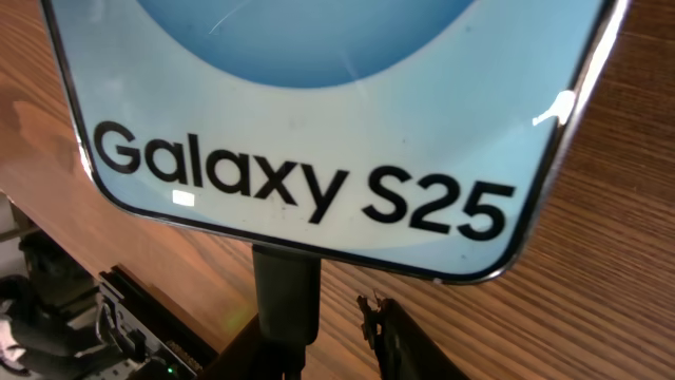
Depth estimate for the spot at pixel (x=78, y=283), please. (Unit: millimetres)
1963 millimetres
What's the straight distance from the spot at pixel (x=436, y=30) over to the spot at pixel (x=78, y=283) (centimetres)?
250.1 centimetres
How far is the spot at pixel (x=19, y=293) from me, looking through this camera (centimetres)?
180.5 centimetres
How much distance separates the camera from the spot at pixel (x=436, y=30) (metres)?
0.038 metres
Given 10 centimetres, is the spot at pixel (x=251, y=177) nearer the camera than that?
yep
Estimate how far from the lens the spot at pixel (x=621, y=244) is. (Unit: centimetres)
13.0 centimetres
